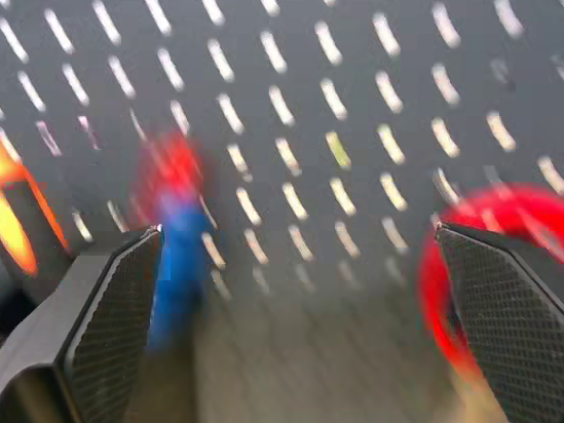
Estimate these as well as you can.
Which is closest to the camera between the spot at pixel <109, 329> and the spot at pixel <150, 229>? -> spot at pixel <109, 329>
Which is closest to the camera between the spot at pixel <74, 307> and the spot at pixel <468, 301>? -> spot at pixel <74, 307>
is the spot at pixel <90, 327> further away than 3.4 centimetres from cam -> yep
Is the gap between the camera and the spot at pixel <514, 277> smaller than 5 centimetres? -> nope
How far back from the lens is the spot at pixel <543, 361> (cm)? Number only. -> 7.0
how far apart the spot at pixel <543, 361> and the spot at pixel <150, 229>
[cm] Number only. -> 8.5
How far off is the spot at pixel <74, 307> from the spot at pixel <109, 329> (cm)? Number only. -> 0.8
